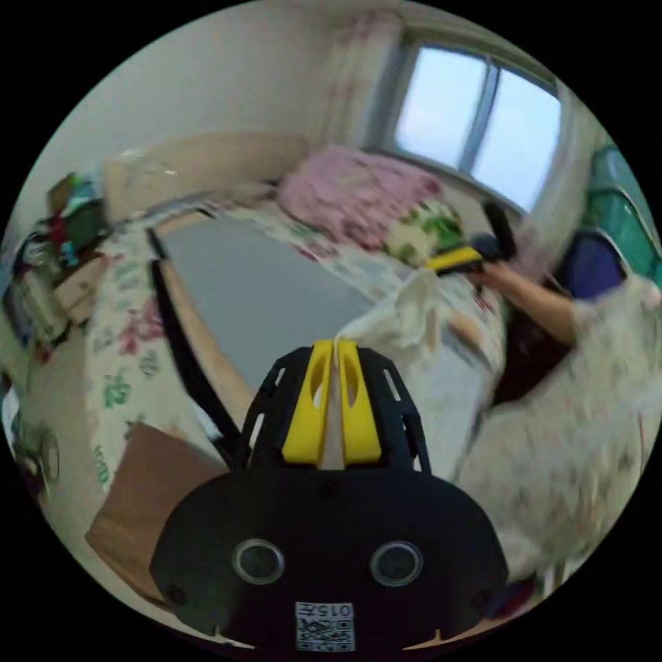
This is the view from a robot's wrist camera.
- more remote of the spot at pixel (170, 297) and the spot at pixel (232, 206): the spot at pixel (232, 206)
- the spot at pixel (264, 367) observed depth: 50.4 centimetres
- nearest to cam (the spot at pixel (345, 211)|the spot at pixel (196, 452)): the spot at pixel (196, 452)
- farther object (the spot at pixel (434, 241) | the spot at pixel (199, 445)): the spot at pixel (434, 241)
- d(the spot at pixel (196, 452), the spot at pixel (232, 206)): 182.5 centimetres
